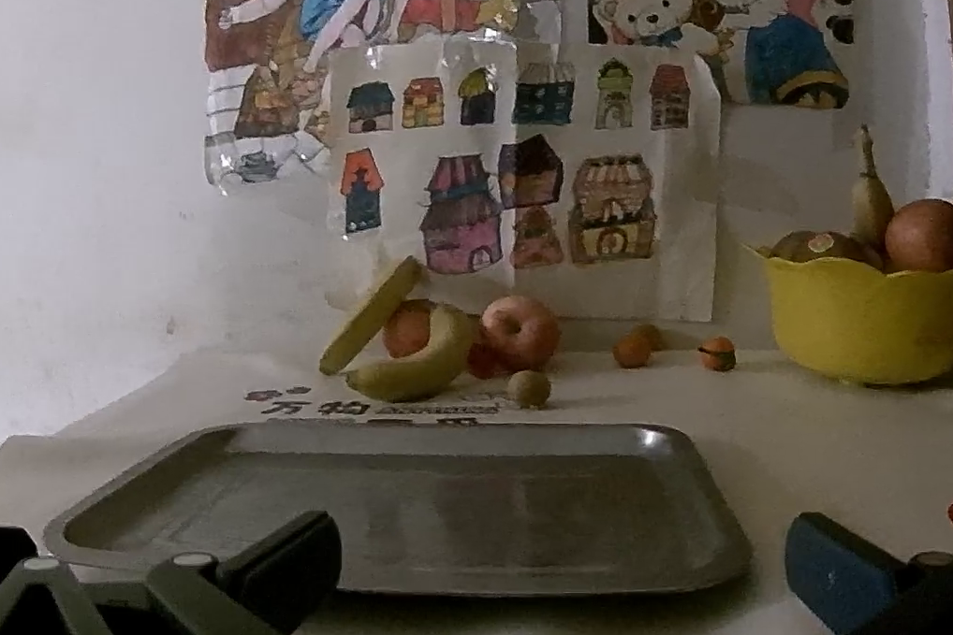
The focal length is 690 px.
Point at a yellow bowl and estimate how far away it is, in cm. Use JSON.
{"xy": [844, 320], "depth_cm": 47.0}
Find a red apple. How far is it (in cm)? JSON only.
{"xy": [521, 328], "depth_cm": 57.0}
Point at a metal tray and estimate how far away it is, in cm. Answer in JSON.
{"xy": [491, 510], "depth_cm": 32.8}
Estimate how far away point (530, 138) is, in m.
0.618
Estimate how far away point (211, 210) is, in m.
0.642
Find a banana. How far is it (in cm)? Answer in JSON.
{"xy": [407, 379], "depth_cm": 50.9}
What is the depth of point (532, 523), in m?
0.315
